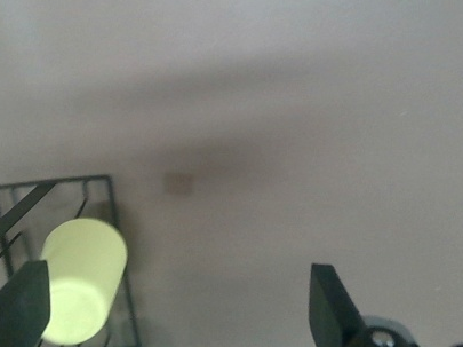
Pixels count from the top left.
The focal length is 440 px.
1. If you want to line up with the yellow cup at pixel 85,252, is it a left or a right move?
left
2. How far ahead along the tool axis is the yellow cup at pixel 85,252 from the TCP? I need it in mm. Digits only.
190
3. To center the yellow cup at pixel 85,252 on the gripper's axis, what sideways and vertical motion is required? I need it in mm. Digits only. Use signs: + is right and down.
[-92, 78]
